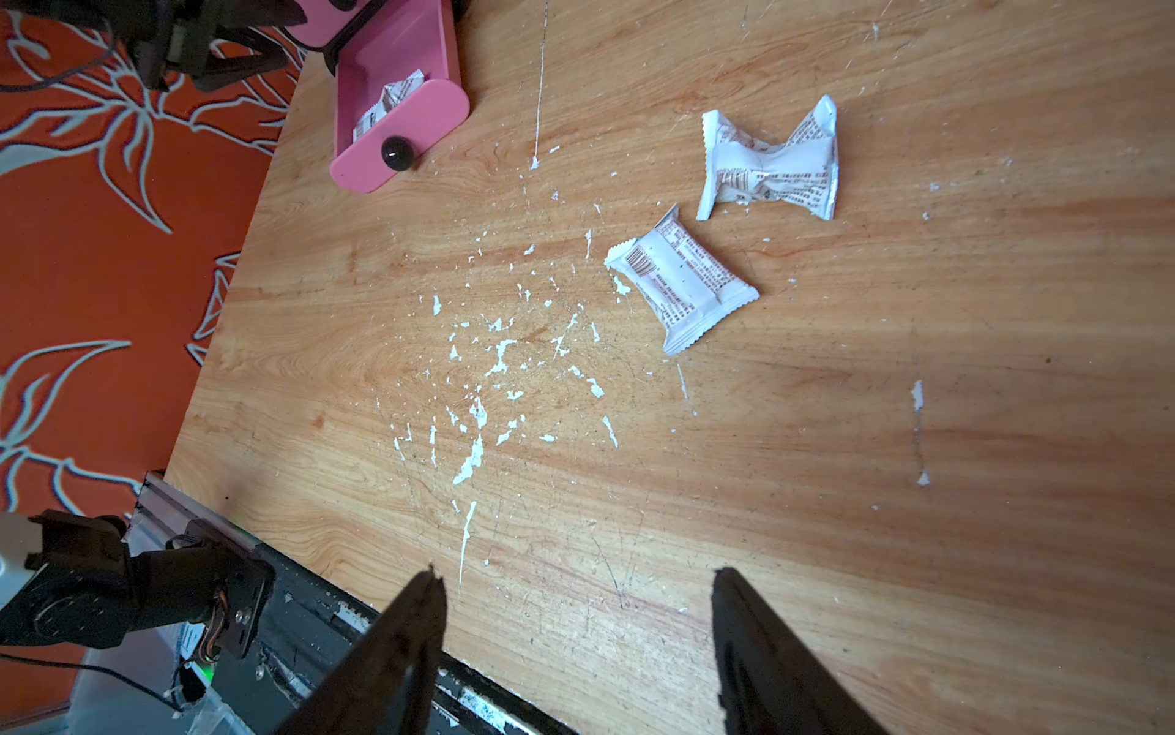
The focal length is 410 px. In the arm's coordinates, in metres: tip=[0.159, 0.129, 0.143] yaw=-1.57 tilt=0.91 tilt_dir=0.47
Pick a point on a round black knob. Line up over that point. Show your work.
Round black knob: at (398, 149)
Going straight down, the gripper lands at: (709, 548)
Offset right in the picture ≈ -0.265 m
Offset up in the picture ≈ 0.327 m
Picture right, in the arm's axes = (cos(yaw), sin(yaw)) = (cos(-1.57), sin(-1.57)) = (0.001, -1.000)
Picture up, in the arm's axes = (-sin(yaw), cos(yaw)) = (1.000, 0.001)
Move = offset right · picture right + offset up · picture up = -0.265 · (0.001, -1.000) + 0.327 · (1.000, 0.001) = (0.327, 0.265) m
Target = tip + move = (0.159, 0.129) + (0.327, 0.265) = (0.486, 0.394) m
Length of the move = √(0.327² + 0.265²) = 0.421 m
Lined up before moving (within 0.02 m)? 0.421 ≥ 0.02, so no
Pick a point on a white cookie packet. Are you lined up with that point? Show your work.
White cookie packet: at (687, 284)
Going straight down, the gripper lands at: (709, 548)
Offset right in the picture ≈ 0.004 m
Offset up in the picture ≈ 0.126 m
Picture right, in the arm's axes = (cos(yaw), sin(yaw)) = (cos(-1.57), sin(-1.57)) = (0.001, -1.000)
Picture up, in the arm's axes = (-sin(yaw), cos(yaw)) = (1.000, 0.001)
Move = offset right · picture right + offset up · picture up = 0.004 · (0.001, -1.000) + 0.126 · (1.000, 0.001) = (0.126, -0.004) m
Target = tip + move = (0.159, 0.129) + (0.126, -0.004) = (0.285, 0.125) m
Length of the move = √(0.126² + (-0.004)²) = 0.126 m
Lined up (within 0.02 m)? 0.126 ≥ 0.02, so no
